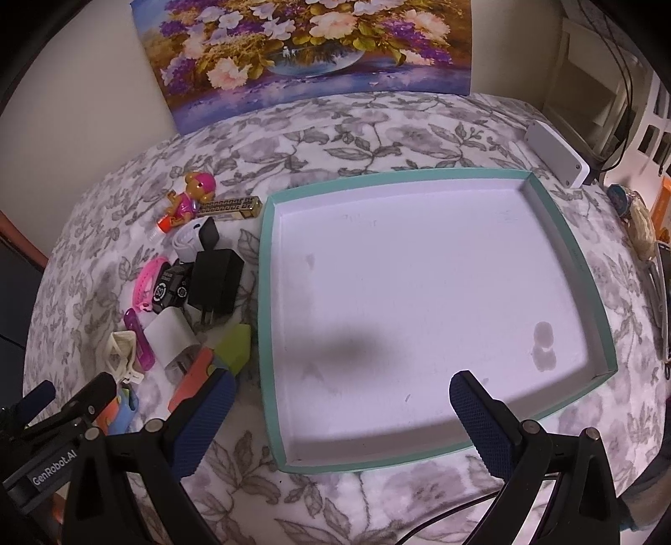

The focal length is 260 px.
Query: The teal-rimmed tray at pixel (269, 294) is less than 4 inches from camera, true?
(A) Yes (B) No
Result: (B)
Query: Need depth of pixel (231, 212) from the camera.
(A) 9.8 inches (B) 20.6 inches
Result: (A)
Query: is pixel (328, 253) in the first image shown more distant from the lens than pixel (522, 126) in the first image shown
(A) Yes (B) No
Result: (B)
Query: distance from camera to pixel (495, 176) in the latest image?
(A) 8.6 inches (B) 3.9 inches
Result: (A)
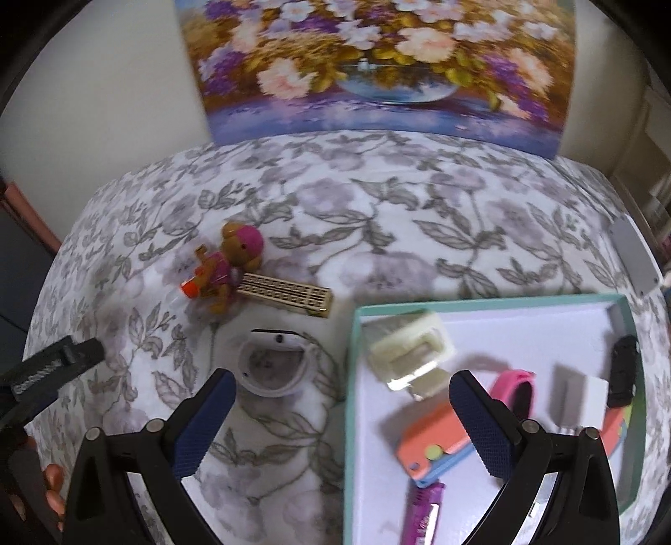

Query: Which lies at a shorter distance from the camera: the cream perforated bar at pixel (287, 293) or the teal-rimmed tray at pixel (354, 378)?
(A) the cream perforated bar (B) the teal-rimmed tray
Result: (B)
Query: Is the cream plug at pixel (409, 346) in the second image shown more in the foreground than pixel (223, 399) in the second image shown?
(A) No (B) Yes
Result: (A)
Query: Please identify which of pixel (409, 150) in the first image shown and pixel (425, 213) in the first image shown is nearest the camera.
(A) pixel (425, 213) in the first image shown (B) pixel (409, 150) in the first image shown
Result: (A)
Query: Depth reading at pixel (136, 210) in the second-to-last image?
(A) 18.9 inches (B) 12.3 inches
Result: (B)
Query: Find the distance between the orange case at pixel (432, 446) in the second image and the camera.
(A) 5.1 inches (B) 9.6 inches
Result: (A)
